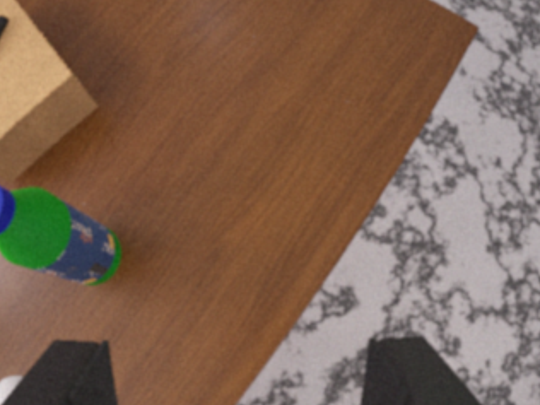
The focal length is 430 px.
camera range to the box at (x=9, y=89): 345mm.
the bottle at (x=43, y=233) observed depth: 241mm.
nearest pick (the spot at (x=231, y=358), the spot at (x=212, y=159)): The spot at (x=231, y=358).
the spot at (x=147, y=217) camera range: 364mm.
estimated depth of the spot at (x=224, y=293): 342mm.
